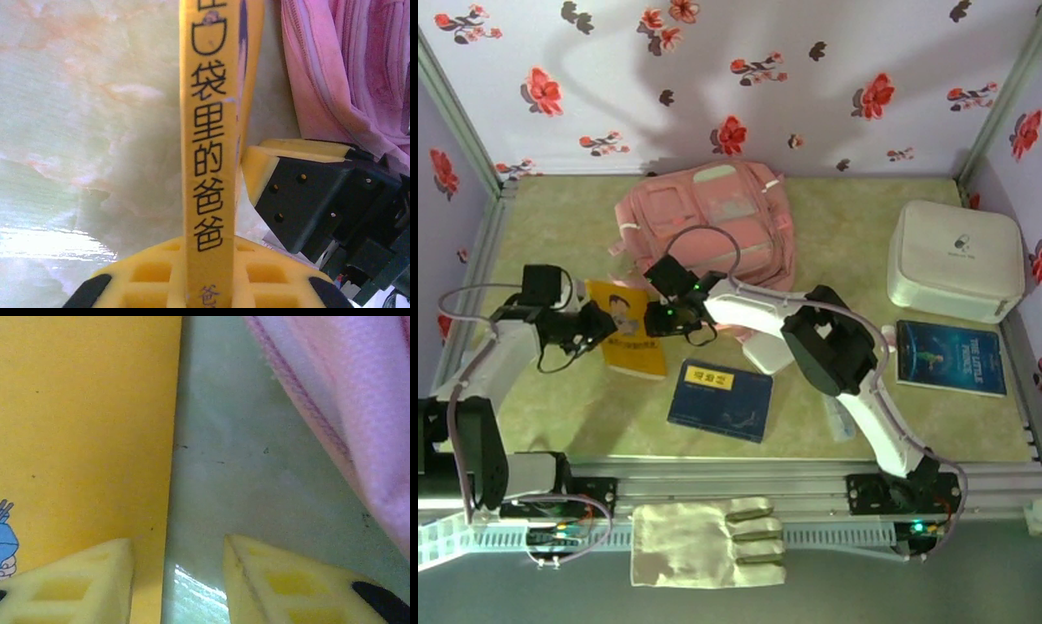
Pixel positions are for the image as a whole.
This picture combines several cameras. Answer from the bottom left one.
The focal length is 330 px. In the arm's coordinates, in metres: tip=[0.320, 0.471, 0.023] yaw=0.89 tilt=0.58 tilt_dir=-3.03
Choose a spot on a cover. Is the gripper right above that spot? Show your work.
Cover: pixel (69, 348)
Going straight down, the gripper lands at: (185, 543)
Error right in the image ≈ -0.020 m
Error up in the image ≈ 0.055 m
Image right, in the arm's axes = (cos(yaw), sin(yaw)) = (cos(0.89), sin(0.89)) = (0.629, 0.777)
Image up, in the arm's axes = (-sin(yaw), cos(yaw)) = (-0.777, 0.629)
Move = error right · image right + error up · image up = -0.020 · (0.629, 0.777) + 0.055 · (-0.777, 0.629) = (-0.055, 0.019) m
Goal = tip + move = (0.320, 0.471) + (-0.055, 0.019) = (0.265, 0.490) m
Length of the move = √((-0.055)² + 0.019²) = 0.058 m
Lined up (within 0.02 m)? 0.058 ≥ 0.02, so no
